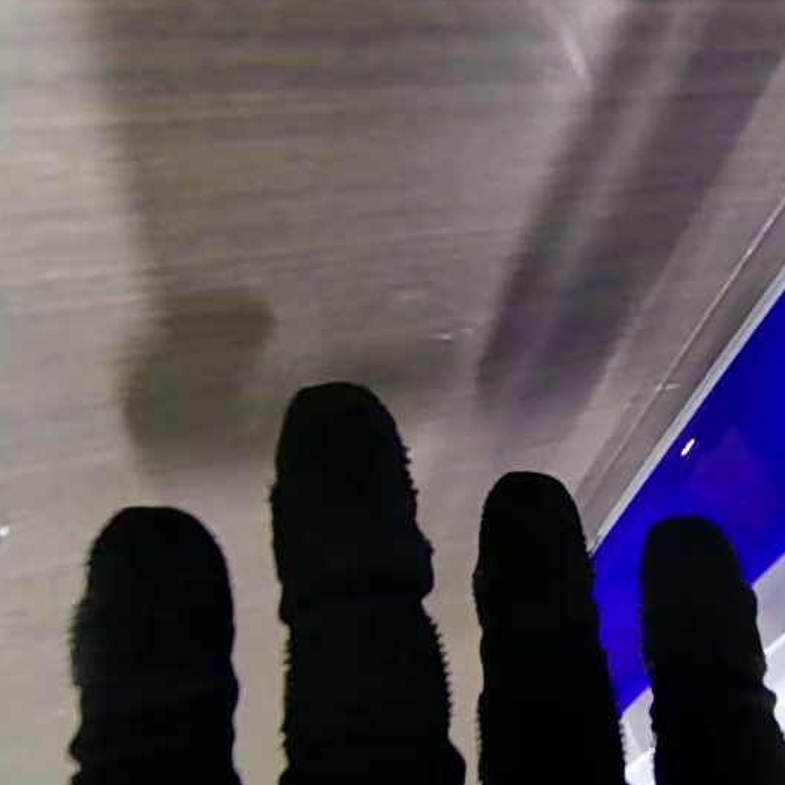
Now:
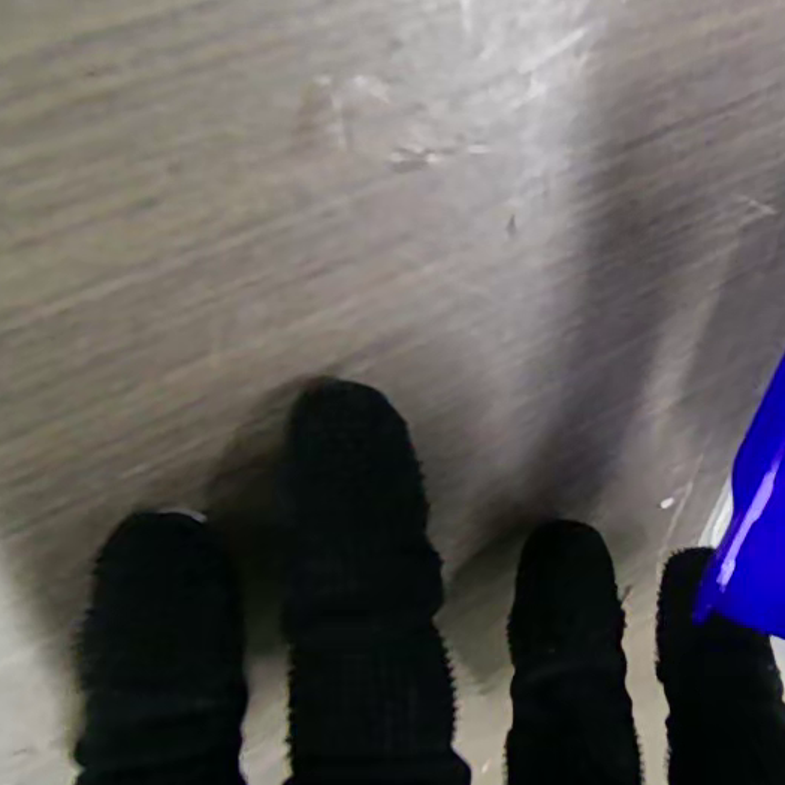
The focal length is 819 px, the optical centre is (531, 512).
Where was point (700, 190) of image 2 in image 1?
[643, 369]
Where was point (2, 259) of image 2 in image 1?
[135, 361]
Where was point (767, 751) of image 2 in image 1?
on the gripper
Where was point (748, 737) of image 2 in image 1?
on the gripper
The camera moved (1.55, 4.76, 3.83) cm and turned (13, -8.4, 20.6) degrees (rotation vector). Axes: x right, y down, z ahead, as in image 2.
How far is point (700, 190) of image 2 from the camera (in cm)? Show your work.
Same point in image 1: (643, 369)
Lens distortion: small
Corrected for the turn = (643, 369) rotated by (-13, 8.4, -20.6) degrees = (738, 499)
Parallax in y = 499 − 190 = 309 px
Pixels from centre = 499 − 512 = -13 px
Depth = (focal length × move down − pixels from centre × move ahead) / parallax = (819 × 4.76 − (-13) × 3.83) / 309 = (3898.44 − (-49.79)) / 309 = 3948.23 / 309 = 12.8 cm
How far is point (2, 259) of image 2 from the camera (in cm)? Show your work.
Same point in image 1: (135, 361)
Lens distortion: small
Corrected for the turn = (135, 361) rotated by (-13, 8.4, -20.6) degrees = (278, 668)
Parallax in y = 668 − 259 = 409 px
Pixels from centre = 668 − 512 = 156 px
Depth = (focal length × move down − pixels from centre × move ahead) / parallax = (819 × 4.76 − 156 × 3.83) / 409 = (3898.44 − 597.48) / 409 = 3300.96 / 409 = 8.1 cm
